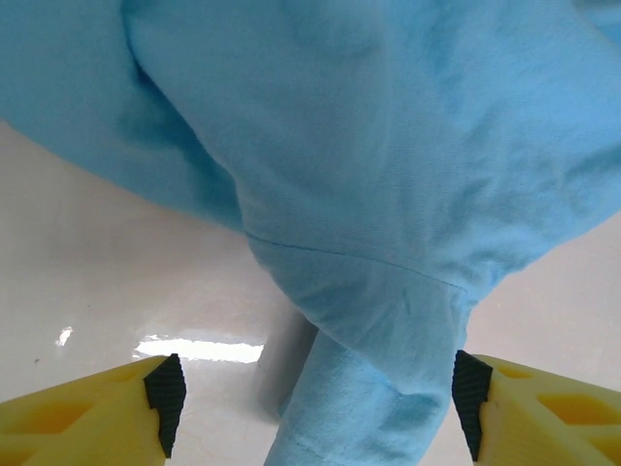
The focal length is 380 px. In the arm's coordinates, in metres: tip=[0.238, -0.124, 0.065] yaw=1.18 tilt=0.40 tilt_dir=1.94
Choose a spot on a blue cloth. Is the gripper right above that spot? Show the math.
Blue cloth: pixel (400, 150)
Where the gripper would land: (276, 304)
Gap right in the image: about 0.046 m
Gap up in the image: about 0.056 m
Image right, in the arm's axes = (cos(yaw), sin(yaw)) = (cos(1.18), sin(1.18)) = (0.381, 0.925)
Image up, in the arm's axes = (-sin(yaw), cos(yaw)) = (-0.925, 0.381)
Move = gap right * image right + gap up * image up = 0.046 * (0.381, 0.925) + 0.056 * (-0.925, 0.381) = (-0.034, 0.064) m
Goal = tip + move = (0.238, -0.124) + (-0.034, 0.064) = (0.204, -0.060) m
Distance to move = sqrt((-0.034)^2 + 0.064^2) = 0.072 m
Lined up (within 0.02 m)? 0.072 >= 0.02, so no
